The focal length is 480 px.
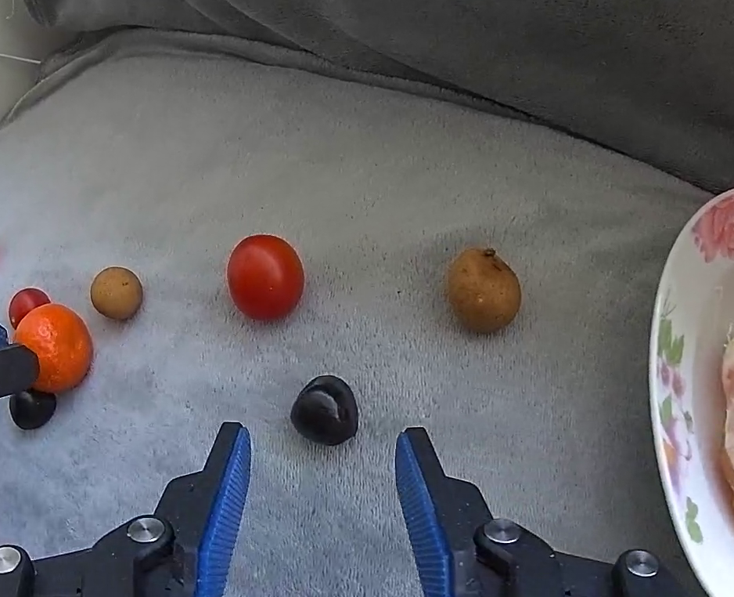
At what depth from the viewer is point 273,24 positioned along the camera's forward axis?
24.5 cm

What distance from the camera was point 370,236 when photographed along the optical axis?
20.6 cm

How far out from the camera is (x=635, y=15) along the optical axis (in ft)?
0.459

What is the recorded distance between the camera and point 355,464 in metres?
0.165

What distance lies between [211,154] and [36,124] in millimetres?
198

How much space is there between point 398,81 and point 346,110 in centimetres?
3.7

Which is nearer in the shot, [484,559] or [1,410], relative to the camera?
[484,559]

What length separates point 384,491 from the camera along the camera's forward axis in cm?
15.9

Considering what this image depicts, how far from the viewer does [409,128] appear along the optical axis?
23.2cm

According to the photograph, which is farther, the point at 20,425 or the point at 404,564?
the point at 20,425

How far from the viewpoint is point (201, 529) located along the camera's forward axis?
76mm

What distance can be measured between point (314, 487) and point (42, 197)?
0.258m

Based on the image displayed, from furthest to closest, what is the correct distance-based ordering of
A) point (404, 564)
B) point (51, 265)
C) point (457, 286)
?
1. point (51, 265)
2. point (457, 286)
3. point (404, 564)

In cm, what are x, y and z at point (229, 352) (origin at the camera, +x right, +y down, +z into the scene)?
(-5.6, 2.2, 19.2)

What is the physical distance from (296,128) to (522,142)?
0.116 m

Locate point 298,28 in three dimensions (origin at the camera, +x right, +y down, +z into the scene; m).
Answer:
(-0.036, -0.155, 0.244)

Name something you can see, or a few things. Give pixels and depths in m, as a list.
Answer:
- plate [707,262]: 0.153 m
- mandarin [55,345]: 0.179 m

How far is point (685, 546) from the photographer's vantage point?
0.106 metres
